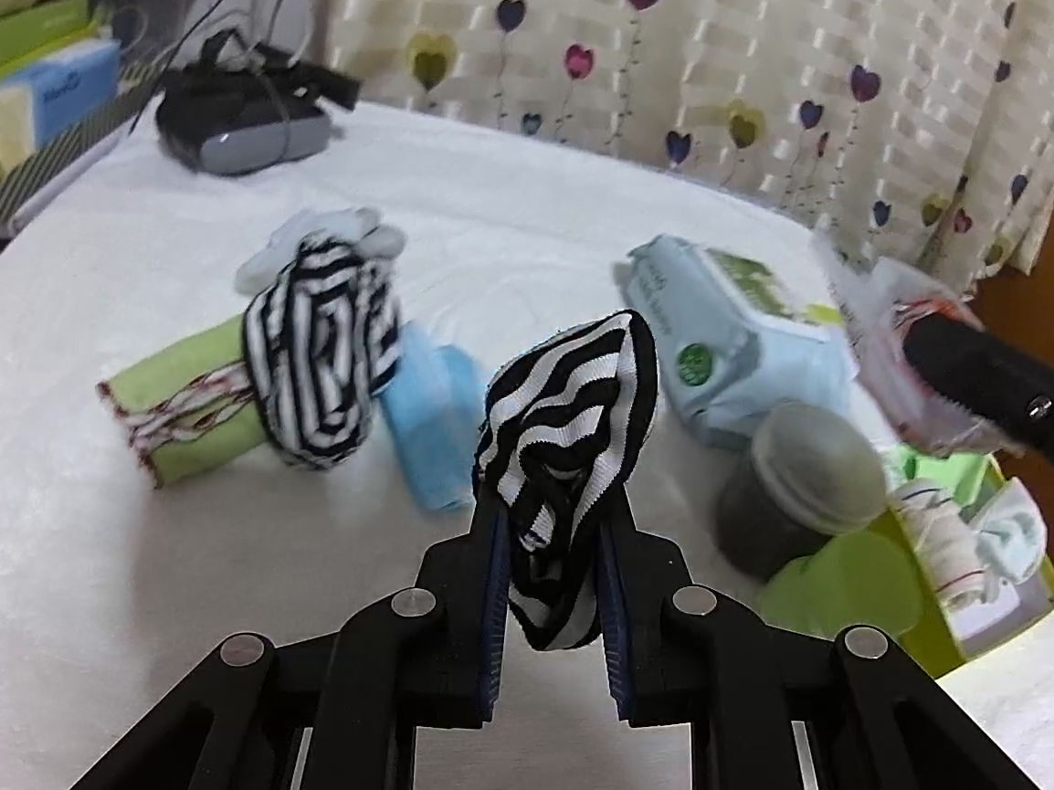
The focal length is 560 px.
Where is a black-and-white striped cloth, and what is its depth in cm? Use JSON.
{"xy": [571, 412], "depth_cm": 11.1}
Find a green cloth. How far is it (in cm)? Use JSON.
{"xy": [154, 379], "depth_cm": 18.1}
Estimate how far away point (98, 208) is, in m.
0.292
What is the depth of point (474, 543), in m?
0.094
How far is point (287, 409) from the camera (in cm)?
19.7
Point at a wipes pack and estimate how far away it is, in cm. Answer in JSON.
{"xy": [738, 346], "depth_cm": 27.4}
